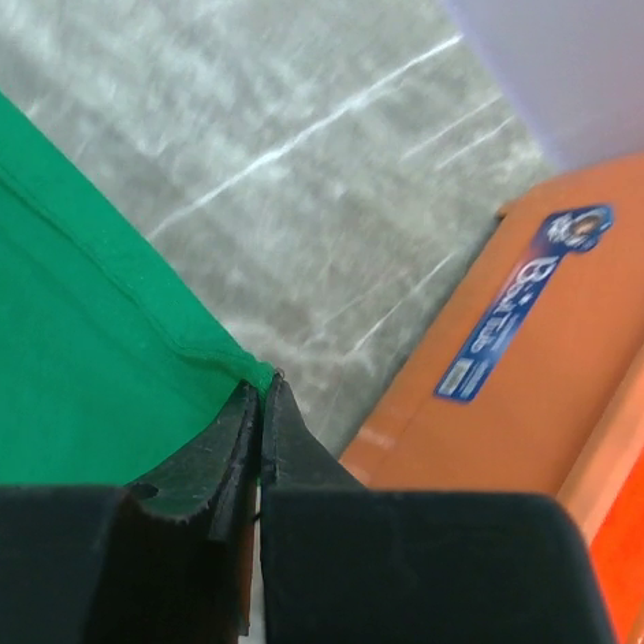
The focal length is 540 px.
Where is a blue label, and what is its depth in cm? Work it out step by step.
Pixel: (525, 301)
Edge pixels: (438, 396), (593, 203)
Apparent size = sqrt((593 - 438)^2 + (396 - 203)^2) = 248 px
Physical size ≈ 12.2 cm
Distance = focal length * physical size / apparent size = 540 * 12.2 / 248 = 26.6 cm
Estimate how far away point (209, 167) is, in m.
0.28
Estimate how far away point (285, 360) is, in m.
0.30
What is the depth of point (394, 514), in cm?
3.3
